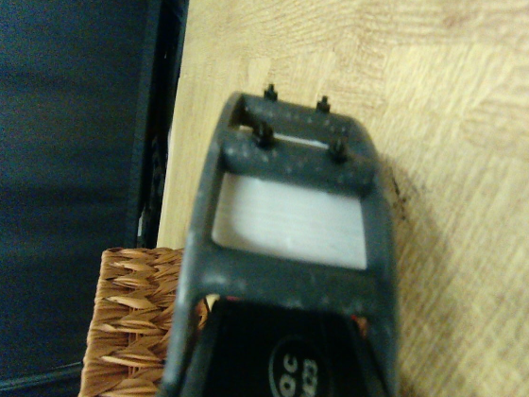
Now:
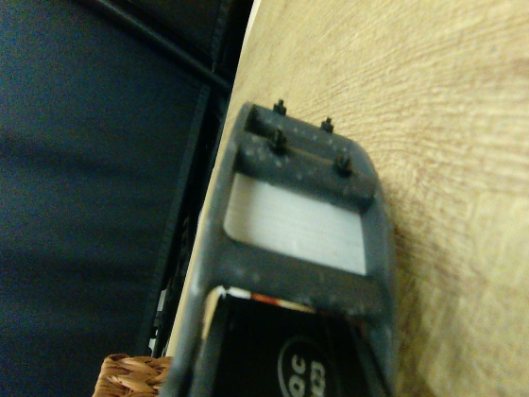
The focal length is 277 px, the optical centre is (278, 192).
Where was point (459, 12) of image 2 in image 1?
out of view
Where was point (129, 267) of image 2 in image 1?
[103, 190]
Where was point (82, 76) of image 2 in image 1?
out of view
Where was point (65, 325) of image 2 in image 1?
[50, 248]
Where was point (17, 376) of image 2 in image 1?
[12, 299]
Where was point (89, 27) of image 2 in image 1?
out of view
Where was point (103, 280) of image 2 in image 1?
[79, 203]
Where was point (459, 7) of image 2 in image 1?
out of view
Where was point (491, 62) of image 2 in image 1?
out of view
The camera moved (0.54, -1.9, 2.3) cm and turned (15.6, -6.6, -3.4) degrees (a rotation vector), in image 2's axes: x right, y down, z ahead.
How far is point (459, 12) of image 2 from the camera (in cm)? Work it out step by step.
Same point in image 1: out of view, so can't triangulate
Depth ≈ 7.1 cm
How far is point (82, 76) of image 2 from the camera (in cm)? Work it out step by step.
Same point in image 1: out of view, so can't triangulate
Depth ≈ 46.4 cm
